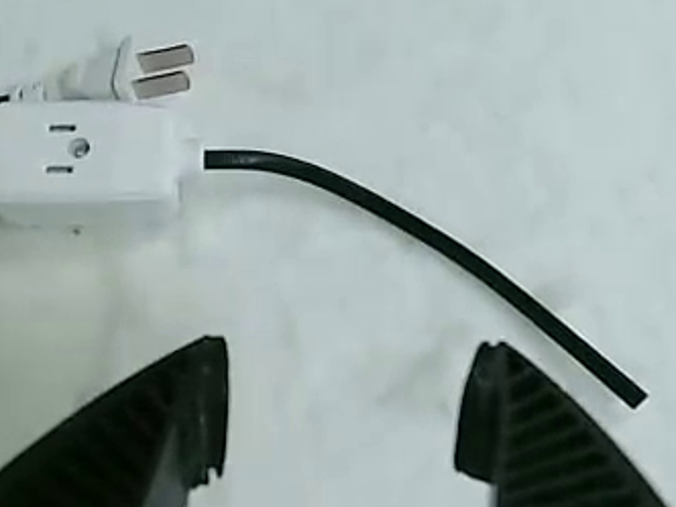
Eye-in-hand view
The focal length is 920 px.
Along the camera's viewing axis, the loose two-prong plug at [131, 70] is 25.5 centimeters out.
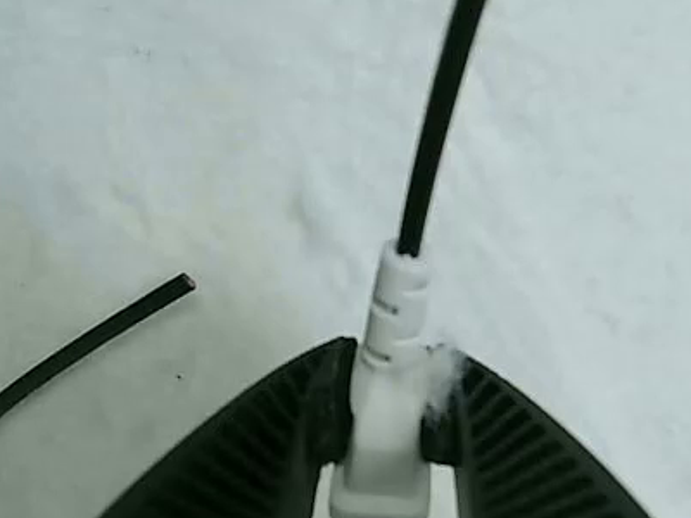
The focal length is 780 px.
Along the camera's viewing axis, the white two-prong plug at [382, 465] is 12.5 centimeters out.
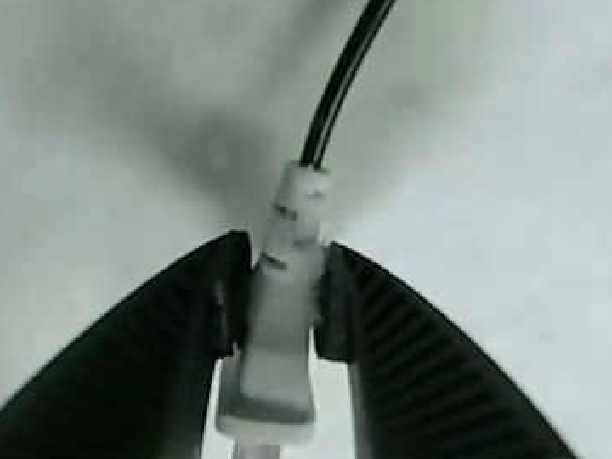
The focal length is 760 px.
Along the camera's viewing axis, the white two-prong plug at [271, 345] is 11.9 centimeters out.
